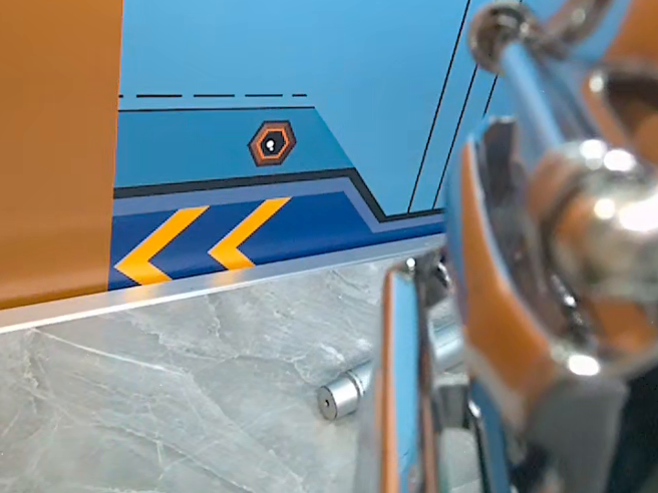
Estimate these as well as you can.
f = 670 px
What is the distance between the camera and the spot at pixel column 0, row 460? Measure in meters. Answer in a sentence.
Answer: The camera is 0.454 m from the spot at pixel column 0, row 460.
Is the spot at pixel column 14, row 225 further away from the camera than the spot at pixel column 391, row 422? (Y/N)
Answer: Y.
what is distance of the spot at pixel column 277, row 211 to the camera
Measure in meters. Tell me briefly.
Answer: Around 0.668 m.
From the camera, how far is the spot at pixel column 315, row 485? Measure in meters. Tell me briefly.
Answer: Maybe 0.475 m.
Depth reading at the spot at pixel column 157, row 249? Measure in meters. Answer in a sentence.
Answer: Its depth is about 0.622 m.
Can you tell how far the spot at pixel column 182, row 140 is from the camera? Measure in meters. Tell me briefly.
Answer: 0.575 m, roughly.
